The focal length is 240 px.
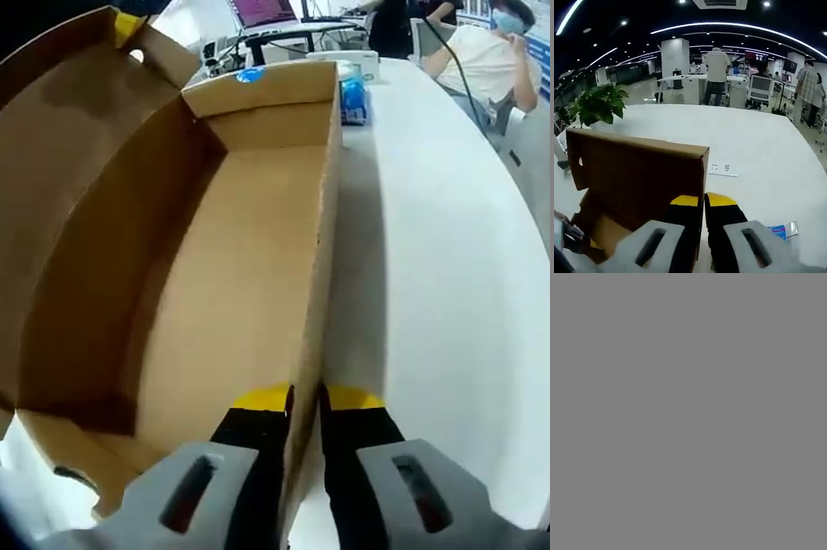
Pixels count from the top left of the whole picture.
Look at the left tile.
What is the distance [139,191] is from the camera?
16.5 cm

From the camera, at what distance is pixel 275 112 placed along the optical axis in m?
0.187

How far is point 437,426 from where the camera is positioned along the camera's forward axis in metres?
0.090

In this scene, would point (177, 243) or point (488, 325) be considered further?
point (177, 243)

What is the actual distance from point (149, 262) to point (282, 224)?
11.4 centimetres

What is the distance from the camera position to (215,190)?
208 mm

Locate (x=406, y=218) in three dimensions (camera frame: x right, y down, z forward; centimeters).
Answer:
(9.4, -4.2, 15.4)

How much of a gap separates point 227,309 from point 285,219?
0.075m

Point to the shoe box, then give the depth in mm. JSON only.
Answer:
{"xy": [255, 264], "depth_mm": 161}

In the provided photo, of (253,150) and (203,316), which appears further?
(253,150)

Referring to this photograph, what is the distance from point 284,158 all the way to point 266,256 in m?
0.108

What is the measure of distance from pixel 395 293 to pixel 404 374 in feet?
0.159

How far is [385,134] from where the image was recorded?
208mm

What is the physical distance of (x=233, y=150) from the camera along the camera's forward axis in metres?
0.234

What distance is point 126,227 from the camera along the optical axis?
0.158 meters

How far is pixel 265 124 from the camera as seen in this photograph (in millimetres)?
199

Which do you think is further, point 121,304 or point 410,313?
point 121,304

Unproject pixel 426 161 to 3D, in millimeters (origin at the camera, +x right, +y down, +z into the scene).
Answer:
(140, -109, 177)
